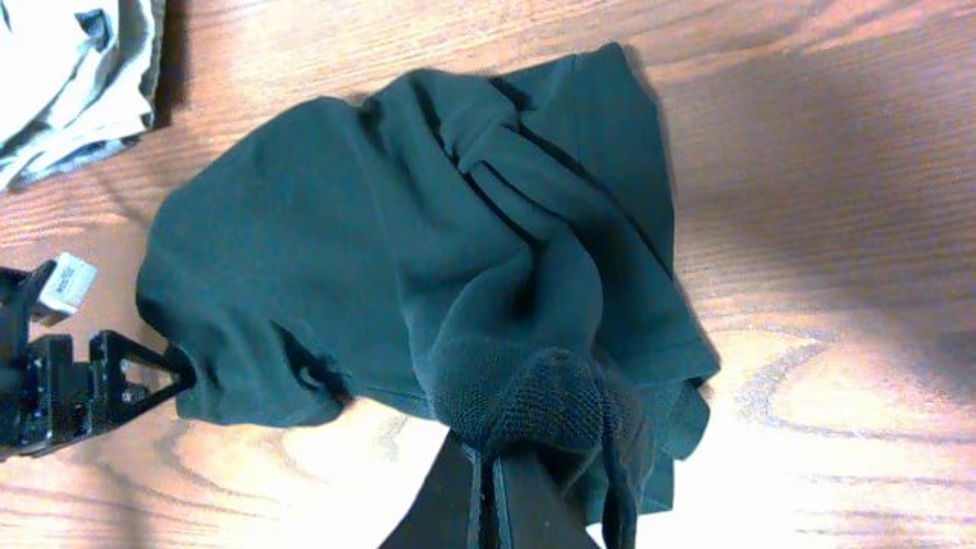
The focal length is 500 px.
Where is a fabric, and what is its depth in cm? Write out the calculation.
Location: (407, 258)
Endpoints: (198, 384), (671, 273)
Apparent size = √((671 - 198)² + (384 - 273)²) = 486 px
Physical size ≈ 35.2 cm
Depth = focal length · physical size / apparent size = 500 · 35.2 / 486 = 36.2 cm
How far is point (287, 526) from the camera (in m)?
0.359
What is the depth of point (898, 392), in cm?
25.9
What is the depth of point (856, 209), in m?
0.283
